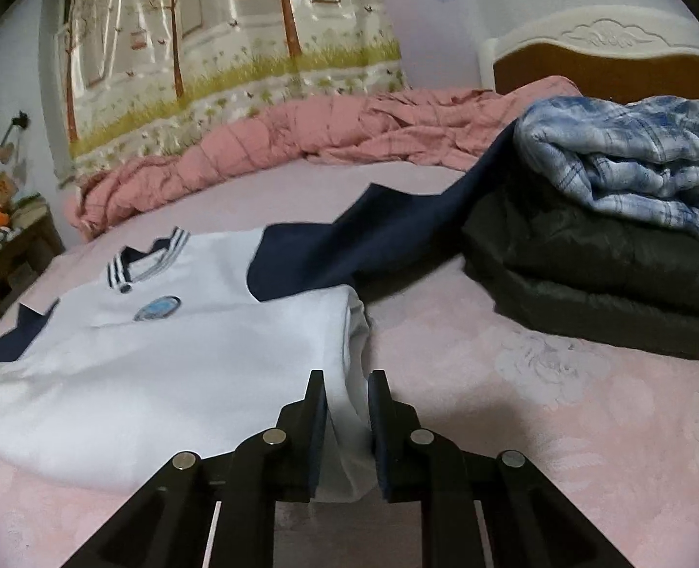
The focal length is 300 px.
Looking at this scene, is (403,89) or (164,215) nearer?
(164,215)

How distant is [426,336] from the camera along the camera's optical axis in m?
0.189

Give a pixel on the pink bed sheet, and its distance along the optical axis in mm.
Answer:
(543, 436), 109 mm

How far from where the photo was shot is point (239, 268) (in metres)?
0.331

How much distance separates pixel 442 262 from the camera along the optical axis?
263 millimetres

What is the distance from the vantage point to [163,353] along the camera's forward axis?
0.162 m

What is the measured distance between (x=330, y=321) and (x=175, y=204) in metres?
0.875

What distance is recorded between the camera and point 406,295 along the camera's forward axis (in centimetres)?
23.2

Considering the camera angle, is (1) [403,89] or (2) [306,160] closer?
(2) [306,160]

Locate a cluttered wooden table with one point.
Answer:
(2, 256)

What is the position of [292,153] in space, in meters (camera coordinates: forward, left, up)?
(0.892, 0.180, 0.423)

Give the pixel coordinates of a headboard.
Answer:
(606, 51)

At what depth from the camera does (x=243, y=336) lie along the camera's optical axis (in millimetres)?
158

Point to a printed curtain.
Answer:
[231,47]

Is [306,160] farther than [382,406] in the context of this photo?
Yes

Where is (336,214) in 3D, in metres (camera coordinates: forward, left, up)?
(0.421, 0.019, 0.099)

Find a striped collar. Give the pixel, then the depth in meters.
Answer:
(173, 251), 0.417 meters

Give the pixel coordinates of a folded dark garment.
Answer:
[616,285]

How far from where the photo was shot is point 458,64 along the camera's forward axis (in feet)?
3.397

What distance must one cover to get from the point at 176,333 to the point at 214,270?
180 millimetres

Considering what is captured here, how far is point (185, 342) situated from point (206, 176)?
2.762 feet

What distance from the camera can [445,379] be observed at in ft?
0.512

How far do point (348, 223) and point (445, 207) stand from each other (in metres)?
0.131
